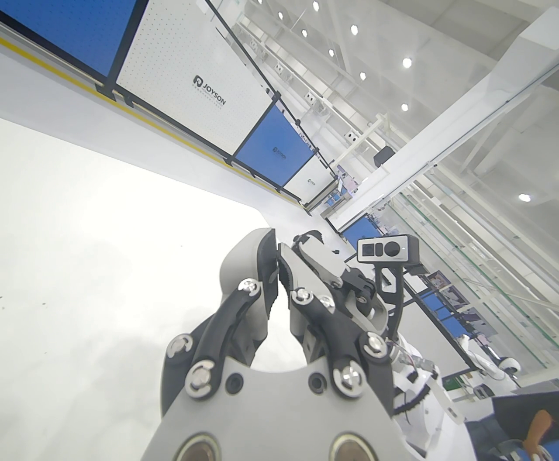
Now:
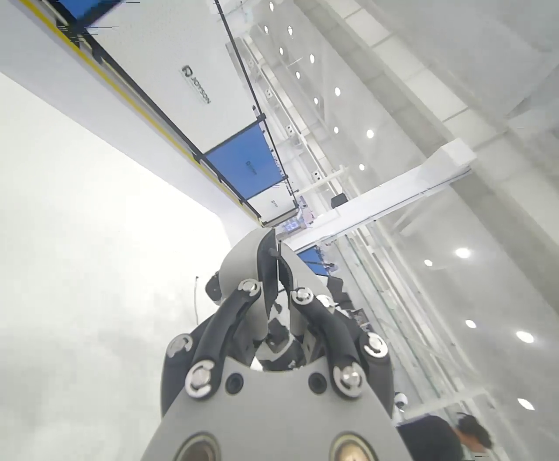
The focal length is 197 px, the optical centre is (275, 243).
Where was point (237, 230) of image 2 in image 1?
[280, 219]
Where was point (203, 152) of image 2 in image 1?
[232, 153]
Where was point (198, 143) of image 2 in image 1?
[225, 146]
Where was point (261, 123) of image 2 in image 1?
[277, 103]
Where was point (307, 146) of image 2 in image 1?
[333, 108]
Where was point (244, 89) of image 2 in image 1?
[253, 75]
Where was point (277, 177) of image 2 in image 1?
[308, 153]
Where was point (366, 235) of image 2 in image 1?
[428, 186]
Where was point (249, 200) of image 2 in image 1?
[285, 186]
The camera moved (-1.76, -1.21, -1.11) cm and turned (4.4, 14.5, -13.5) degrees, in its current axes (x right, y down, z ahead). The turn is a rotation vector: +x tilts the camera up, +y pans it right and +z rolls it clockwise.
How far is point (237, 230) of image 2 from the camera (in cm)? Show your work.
Same point in image 1: (280, 219)
Lens distortion: small
Without the rotation = (280, 219) rotated by (-4.4, -14.5, 13.5) degrees = (234, 230)
Parallax in x = 234 − 237 = -3 px, too small to triangulate
Depth ≈ 269.1 cm
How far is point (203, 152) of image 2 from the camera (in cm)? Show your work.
Same point in image 1: (232, 153)
Lens distortion: small
Without the rotation = (232, 153) rotated by (-4.4, -14.5, 13.5) degrees = (201, 151)
Parallax in x = 201 − 203 = -2 px, too small to triangulate
Depth ≈ 235.7 cm
